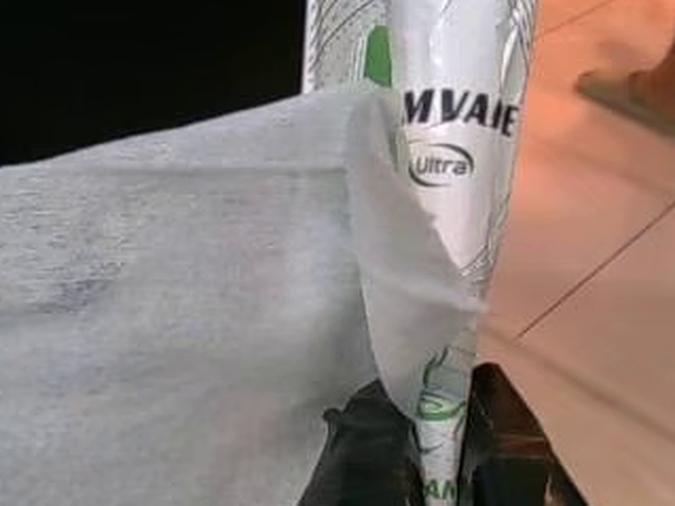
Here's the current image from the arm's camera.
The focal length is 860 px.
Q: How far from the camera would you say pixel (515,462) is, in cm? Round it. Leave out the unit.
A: 7
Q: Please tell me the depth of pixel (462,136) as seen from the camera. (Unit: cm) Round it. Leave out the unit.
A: 9
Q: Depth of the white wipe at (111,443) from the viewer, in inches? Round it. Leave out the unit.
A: 3
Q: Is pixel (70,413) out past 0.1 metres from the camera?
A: no
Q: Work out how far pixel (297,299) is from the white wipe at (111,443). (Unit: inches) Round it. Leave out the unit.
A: 1
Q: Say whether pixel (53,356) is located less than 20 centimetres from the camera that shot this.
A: yes
